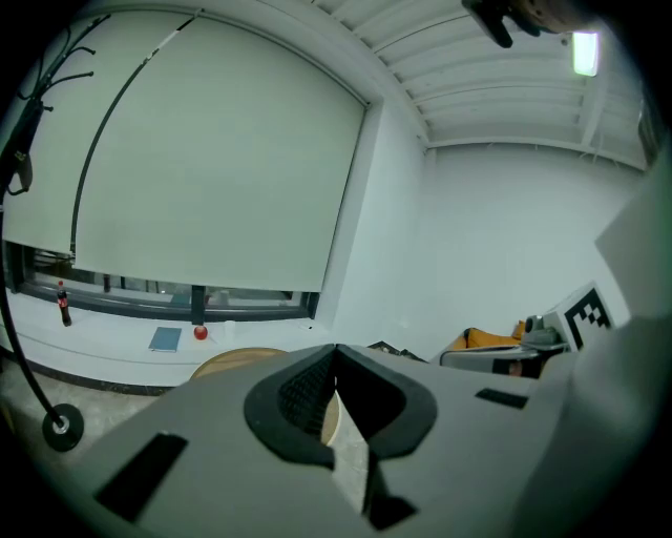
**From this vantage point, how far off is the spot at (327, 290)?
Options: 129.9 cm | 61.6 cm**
129.9 cm

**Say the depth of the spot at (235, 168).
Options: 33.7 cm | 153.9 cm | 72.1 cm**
72.1 cm

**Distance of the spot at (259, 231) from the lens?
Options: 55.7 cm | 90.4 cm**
90.4 cm

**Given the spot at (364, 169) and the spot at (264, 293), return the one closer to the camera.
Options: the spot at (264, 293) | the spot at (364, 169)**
the spot at (364, 169)

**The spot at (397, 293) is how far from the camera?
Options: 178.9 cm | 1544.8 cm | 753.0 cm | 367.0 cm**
178.9 cm

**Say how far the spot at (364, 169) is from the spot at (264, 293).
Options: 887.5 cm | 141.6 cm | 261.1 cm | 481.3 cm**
141.6 cm

